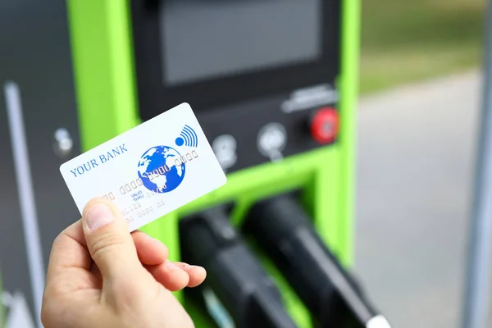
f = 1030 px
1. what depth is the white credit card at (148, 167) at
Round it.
About 26 in.
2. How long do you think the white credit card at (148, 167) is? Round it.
About 4 in.
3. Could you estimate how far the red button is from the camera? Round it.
About 42 in.
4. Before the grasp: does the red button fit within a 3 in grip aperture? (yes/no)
Yes.
